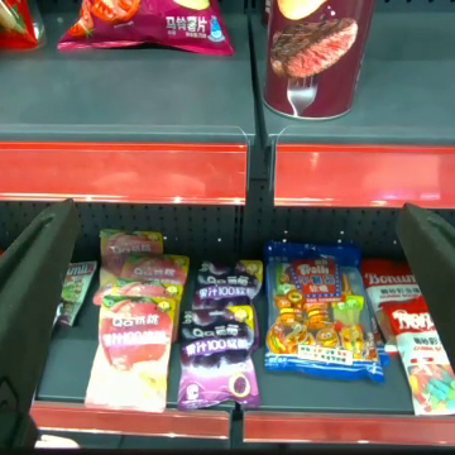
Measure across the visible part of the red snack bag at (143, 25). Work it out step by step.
True span ≈ 14.0 cm
Edge pixels: (75, 23), (223, 28)
Span in pixels = √((223 - 75)² + (28 - 23)²) = 148 px
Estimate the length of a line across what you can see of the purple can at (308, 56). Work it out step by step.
True span ≈ 6.0 cm
Edge pixels: (266, 54), (360, 60)
Span in pixels = √((360 - 266)² + (60 - 54)²) = 94 px
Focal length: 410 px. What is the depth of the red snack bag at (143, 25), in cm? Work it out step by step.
Depth = focal length · true span / span in pixels = 410 · 14.0 / 148 = 38.8 cm
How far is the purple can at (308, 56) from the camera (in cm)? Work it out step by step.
Depth = focal length · true span / span in pixels = 410 · 6.0 / 94 = 26.2 cm
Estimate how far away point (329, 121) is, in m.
0.279
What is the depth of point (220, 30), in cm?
37.9
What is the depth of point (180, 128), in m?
0.272
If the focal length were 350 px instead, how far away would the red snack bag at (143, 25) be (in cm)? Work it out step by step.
Depth = focal length · true span / span in pixels = 350 · 14.0 / 148 = 33.1 cm
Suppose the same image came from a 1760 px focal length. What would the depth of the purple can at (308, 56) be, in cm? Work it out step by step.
Depth = focal length · true span / span in pixels = 1760 · 6.0 / 94 = 112.3 cm
